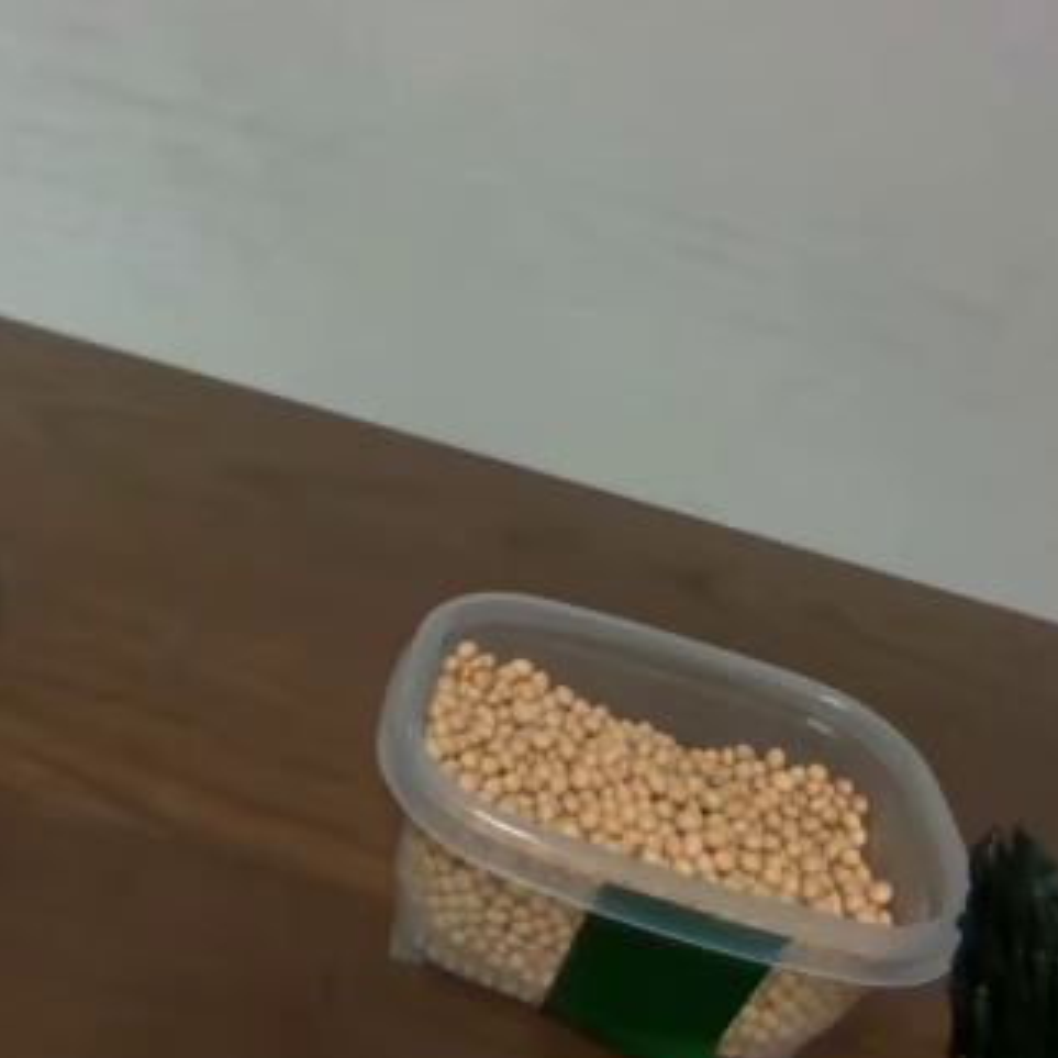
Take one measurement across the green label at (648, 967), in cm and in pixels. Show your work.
Physical span ≈ 4.6 cm
Edges: (577, 932), (736, 1012)
Span in the image = sqrt((736 - 577)^2 + (1012 - 932)^2) = 178 px
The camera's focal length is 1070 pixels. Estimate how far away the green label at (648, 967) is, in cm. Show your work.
Depth = focal length * physical span / span in the image = 1070 * 4.6 / 178 = 27.7 cm
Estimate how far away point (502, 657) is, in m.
0.334
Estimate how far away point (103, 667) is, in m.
0.381
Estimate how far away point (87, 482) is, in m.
0.488
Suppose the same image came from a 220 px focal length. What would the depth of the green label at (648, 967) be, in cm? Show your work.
Depth = focal length * physical span / span in the image = 220 * 4.6 / 178 = 5.7 cm
